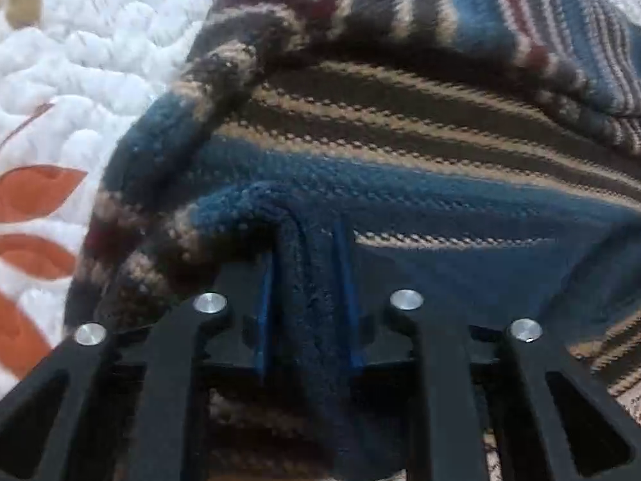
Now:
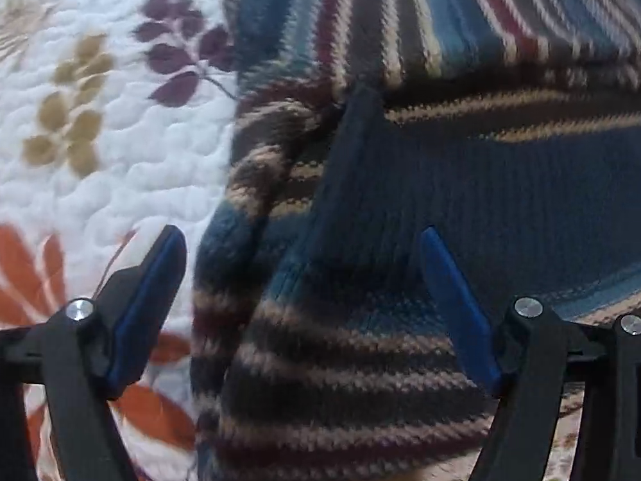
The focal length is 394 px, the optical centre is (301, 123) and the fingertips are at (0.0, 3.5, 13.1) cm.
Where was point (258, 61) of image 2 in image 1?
out of view
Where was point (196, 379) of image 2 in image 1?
[71, 309]
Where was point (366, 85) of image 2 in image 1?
[368, 25]
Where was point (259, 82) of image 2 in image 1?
out of view
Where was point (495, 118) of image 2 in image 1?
[480, 116]
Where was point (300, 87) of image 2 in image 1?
out of view
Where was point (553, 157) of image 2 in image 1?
[528, 177]
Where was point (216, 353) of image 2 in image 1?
[102, 283]
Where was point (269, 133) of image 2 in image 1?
[247, 33]
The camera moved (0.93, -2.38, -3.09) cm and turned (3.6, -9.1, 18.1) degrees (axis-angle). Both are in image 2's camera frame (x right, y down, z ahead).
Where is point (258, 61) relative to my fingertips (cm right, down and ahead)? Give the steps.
Match in image 1: out of view, so can't triangulate
Estimated depth ≈ 19.0 cm
Right of the camera = (x − centre x) × depth / focal length = (258 − 301) × 19.0 / 394 = -2.1 cm
Down from the camera = (y − centre y) × depth / focal length = (61 − 123) × 19.0 / 394 = -3.0 cm
Offset = (right, down, depth) − fingertips = (-2.1, -3.0, 19.0) − (0.0, 3.5, 13.1) = (-2.1, -6.5, 5.9) cm
Between the fingers? no
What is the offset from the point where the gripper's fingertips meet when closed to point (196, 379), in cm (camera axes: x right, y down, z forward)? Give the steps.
Match in image 1: (71, 309)
Lens distortion: too large to triangulate
Estimated depth ≈ 13.7 cm
Right of the camera ≈ -4.4 cm
Down from the camera ≈ 10.8 cm
Offset = (right, down, depth) − fingertips = (-4.4, 10.8, 13.7) − (0.0, 3.5, 13.1) = (-4.4, 7.3, 0.6) cm
Between the fingers? no
